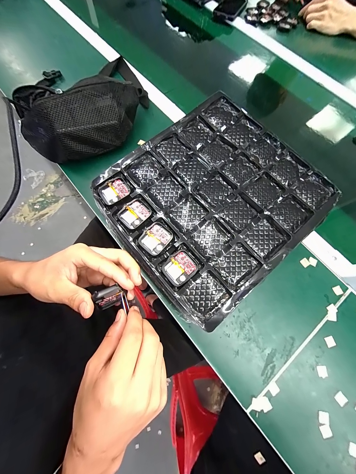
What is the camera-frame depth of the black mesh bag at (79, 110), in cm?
36.1
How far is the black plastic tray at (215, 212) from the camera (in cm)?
25.1
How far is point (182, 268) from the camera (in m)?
0.219
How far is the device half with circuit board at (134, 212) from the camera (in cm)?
24.4
